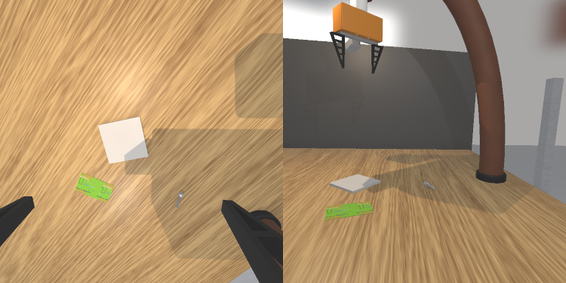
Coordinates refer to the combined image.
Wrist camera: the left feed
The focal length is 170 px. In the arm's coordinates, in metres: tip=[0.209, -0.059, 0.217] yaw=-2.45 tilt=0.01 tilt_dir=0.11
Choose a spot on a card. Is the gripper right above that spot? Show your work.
Card: pixel (94, 187)
Where the gripper would land: (145, 112)
Offset right in the picture ≈ -0.124 m
Offset up in the picture ≈ -0.184 m
Picture right, in the arm's axes = (cos(yaw), sin(yaw)) = (cos(-2.45), sin(-2.45)) = (-0.770, -0.638)
Picture up, in the arm's axes = (-sin(yaw), cos(yaw)) = (0.638, -0.770)
Move = offset right × picture right + offset up × picture up = -0.124 × (-0.770, -0.638) + (-0.184) × (0.638, -0.770) = (-0.022, 0.221) m
Target = tip + move = (0.209, -0.059) + (-0.022, 0.221) = (0.187, 0.162) m
Distance to move = √((-0.022)² + 0.221²) = 0.222 m
Lined up (within 0.02 m)? 0.222 ≥ 0.02, so no
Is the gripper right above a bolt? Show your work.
Bolt: pixel (180, 196)
Where the gripper would land: (145, 112)
Offset right in the picture ≈ 0.085 m
Offset up in the picture ≈ -0.194 m
Picture right, in the arm's axes = (cos(yaw), sin(yaw)) = (cos(-2.45), sin(-2.45)) = (-0.770, -0.638)
Picture up, in the arm's axes = (-sin(yaw), cos(yaw)) = (0.638, -0.770)
Move = offset right × picture right + offset up × picture up = 0.085 × (-0.770, -0.638) + (-0.194) × (0.638, -0.770) = (-0.189, 0.095) m
Target = tip + move = (0.209, -0.059) + (-0.189, 0.095) = (0.020, 0.036) m
Distance to move = √((-0.189)² + 0.095²) = 0.212 m
Lined up (within 0.02 m)? 0.212 ≥ 0.02, so no
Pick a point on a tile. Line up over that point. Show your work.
Tile: pixel (124, 140)
Where the gripper would land: (145, 112)
Offset right in the picture ≈ -0.046 m
Offset up in the picture ≈ -0.059 m
Picture right, in the arm's axes = (cos(yaw), sin(yaw)) = (cos(-2.45), sin(-2.45)) = (-0.770, -0.638)
Picture up, in the arm's axes = (-sin(yaw), cos(yaw)) = (0.638, -0.770)
Move = offset right × picture right + offset up × picture up = -0.046 × (-0.770, -0.638) + (-0.059) × (0.638, -0.770) = (-0.002, 0.075) m
Target = tip + move = (0.209, -0.059) + (-0.002, 0.075) = (0.207, 0.016) m
Distance to move = √((-0.002)² + 0.075²) = 0.075 m
Already lined up (within 0.02 m)? 0.075 ≥ 0.02, so no
